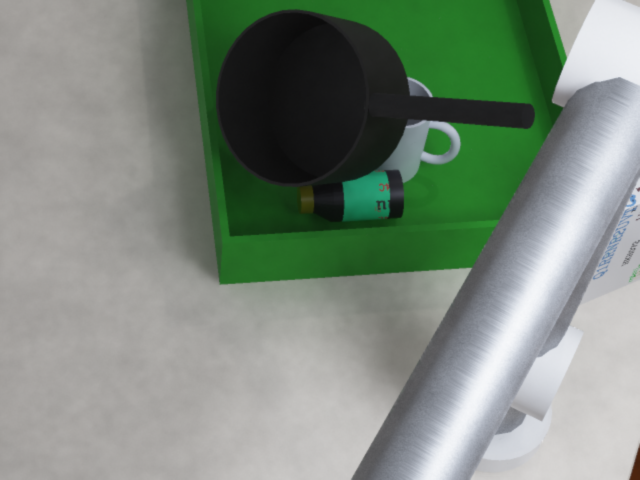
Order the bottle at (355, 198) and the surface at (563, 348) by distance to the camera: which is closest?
The surface at (563, 348)
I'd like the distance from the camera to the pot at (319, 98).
1.45 m
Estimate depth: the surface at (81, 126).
1.53 m
